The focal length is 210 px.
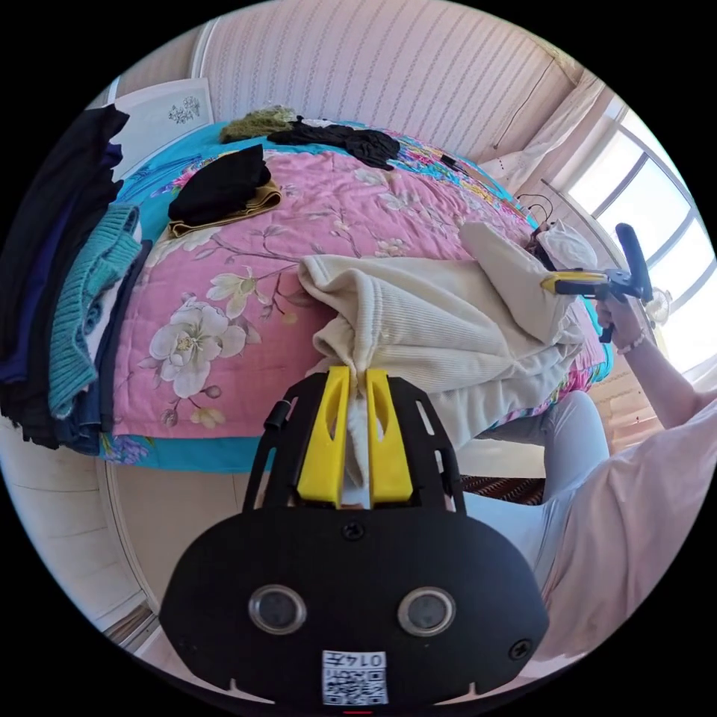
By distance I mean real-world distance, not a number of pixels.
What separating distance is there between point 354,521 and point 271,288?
30.2cm

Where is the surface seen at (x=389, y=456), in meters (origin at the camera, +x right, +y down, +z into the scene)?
(0.011, 0.033, 0.072)

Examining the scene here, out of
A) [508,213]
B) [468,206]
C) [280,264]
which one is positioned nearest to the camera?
[280,264]

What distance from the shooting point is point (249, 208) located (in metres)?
0.326

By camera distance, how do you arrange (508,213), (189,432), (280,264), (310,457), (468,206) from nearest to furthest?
(310,457), (189,432), (280,264), (468,206), (508,213)

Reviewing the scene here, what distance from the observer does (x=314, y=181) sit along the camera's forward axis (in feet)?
1.381

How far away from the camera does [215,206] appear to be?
0.280 m

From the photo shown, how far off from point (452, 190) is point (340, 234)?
673 mm

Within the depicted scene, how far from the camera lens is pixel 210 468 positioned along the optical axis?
9.86 inches

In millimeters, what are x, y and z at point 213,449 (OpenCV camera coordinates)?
(-203, 116, 238)

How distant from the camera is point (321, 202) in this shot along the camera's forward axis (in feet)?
1.254

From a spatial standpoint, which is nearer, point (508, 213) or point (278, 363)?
point (278, 363)

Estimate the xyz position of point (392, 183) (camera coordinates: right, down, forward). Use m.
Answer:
(0.106, -0.589, 0.519)

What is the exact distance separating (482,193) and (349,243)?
1.127 meters

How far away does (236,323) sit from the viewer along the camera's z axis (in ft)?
0.811

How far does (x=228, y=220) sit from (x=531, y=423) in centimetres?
105.6

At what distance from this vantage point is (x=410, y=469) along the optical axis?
6.9 centimetres

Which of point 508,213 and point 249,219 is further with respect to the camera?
point 508,213

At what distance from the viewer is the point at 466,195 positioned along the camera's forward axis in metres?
0.643

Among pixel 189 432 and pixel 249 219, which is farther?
pixel 249 219

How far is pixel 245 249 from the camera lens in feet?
0.945

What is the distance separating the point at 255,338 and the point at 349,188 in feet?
1.607

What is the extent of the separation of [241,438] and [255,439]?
0.018 meters
